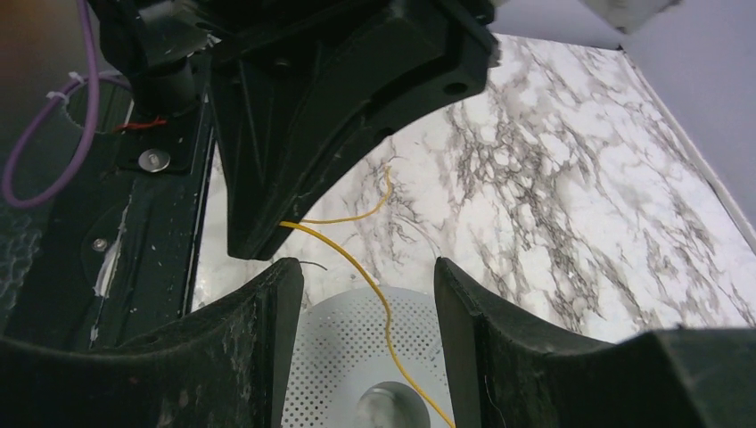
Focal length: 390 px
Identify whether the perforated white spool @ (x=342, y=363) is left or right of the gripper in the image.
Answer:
left
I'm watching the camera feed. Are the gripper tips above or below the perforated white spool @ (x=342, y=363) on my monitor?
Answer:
above
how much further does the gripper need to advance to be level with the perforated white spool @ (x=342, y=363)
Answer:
0.016 metres
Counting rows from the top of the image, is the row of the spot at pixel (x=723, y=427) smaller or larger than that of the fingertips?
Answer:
larger
